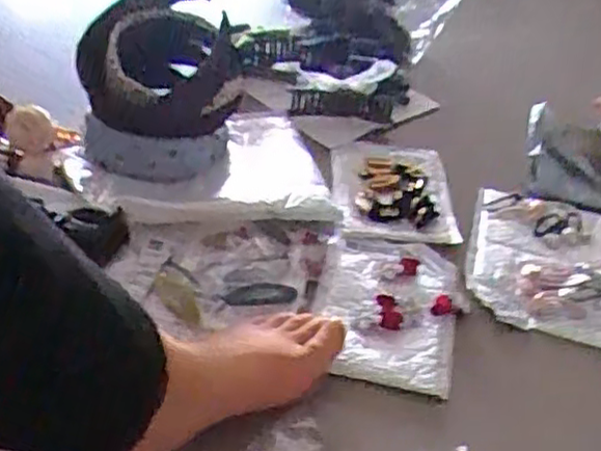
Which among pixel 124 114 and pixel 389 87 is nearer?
pixel 124 114

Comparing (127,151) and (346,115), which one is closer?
(127,151)

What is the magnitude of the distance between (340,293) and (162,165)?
237 millimetres

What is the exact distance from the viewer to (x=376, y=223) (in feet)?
2.445

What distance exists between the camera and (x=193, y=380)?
51.7cm

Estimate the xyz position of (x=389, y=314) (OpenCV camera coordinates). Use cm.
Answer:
(7.8, 7.7, 64.1)

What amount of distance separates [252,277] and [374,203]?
0.187 metres

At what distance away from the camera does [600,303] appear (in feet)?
2.280

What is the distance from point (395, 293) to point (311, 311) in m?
0.084

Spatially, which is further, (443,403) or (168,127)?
(168,127)

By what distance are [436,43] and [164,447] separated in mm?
806

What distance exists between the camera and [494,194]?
32.15 inches

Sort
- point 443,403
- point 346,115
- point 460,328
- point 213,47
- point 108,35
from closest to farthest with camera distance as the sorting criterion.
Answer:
point 443,403
point 460,328
point 108,35
point 213,47
point 346,115

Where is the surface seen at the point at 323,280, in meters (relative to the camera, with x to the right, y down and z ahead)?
(0.020, 0.049, 0.661)

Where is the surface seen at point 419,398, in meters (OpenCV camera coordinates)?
(0.095, 0.138, 0.586)

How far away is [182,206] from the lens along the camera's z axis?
68.9 centimetres

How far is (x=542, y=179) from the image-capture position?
85.4cm

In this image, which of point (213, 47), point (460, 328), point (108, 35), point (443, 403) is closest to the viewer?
point (443, 403)

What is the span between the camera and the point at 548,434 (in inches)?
22.15

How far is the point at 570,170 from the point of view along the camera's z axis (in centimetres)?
86.3

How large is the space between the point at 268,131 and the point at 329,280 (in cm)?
25.4

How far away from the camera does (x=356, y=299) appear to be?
2.147 feet

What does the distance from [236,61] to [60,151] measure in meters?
0.212
